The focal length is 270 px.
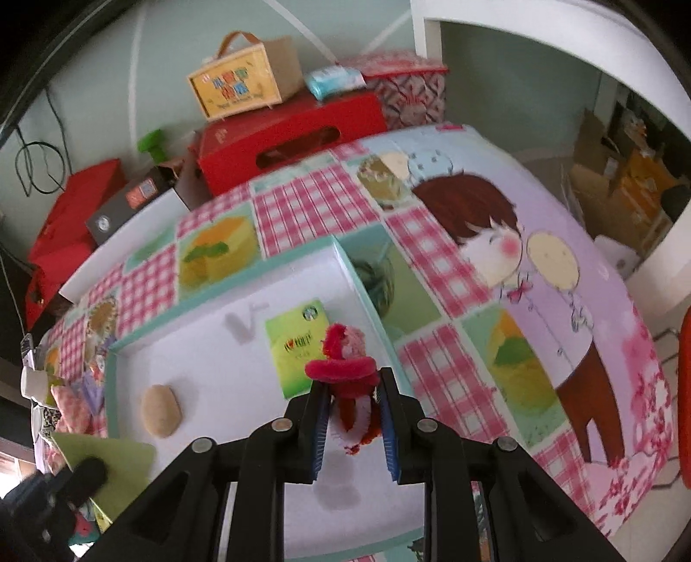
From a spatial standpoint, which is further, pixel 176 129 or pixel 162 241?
pixel 176 129

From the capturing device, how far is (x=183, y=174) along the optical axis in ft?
1.15

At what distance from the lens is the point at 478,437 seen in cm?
14.9

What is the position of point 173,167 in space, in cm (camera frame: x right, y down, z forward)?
(-28.6, -22.3, 31.9)

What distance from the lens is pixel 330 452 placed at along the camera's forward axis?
162mm

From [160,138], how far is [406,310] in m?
0.66

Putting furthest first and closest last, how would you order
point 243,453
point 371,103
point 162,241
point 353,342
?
point 371,103
point 162,241
point 353,342
point 243,453

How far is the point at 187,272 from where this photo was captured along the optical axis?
0.878 ft

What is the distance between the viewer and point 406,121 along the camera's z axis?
18.17 inches

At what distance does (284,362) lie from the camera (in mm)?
174

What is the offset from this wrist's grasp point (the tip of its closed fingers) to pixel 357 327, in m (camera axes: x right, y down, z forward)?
(0.005, -0.019, 0.074)

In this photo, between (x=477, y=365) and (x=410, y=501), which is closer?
(x=410, y=501)

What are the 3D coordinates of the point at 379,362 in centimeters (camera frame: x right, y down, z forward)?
(2.1, 4.2, 18.7)

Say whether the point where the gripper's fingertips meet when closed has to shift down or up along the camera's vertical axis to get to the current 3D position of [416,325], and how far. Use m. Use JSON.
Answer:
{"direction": "up", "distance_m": 0.021}

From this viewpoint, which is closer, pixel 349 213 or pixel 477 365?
pixel 477 365

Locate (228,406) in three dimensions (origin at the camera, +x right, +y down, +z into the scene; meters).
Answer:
(-0.099, 0.082, 0.188)

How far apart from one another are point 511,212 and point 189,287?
352 millimetres

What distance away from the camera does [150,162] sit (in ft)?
1.52

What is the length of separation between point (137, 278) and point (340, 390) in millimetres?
356

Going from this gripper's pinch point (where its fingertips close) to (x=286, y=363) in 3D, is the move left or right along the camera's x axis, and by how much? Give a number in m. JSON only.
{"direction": "left", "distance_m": 0.044}

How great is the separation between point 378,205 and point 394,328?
13.6cm

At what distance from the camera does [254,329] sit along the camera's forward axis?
0.710 ft

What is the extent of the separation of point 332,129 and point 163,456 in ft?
1.66

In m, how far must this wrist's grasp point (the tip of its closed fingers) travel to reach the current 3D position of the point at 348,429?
0.03

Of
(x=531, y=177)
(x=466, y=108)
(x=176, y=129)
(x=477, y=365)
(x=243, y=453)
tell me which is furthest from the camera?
(x=466, y=108)

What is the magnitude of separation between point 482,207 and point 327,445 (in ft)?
0.84

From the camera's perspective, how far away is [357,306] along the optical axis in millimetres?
211
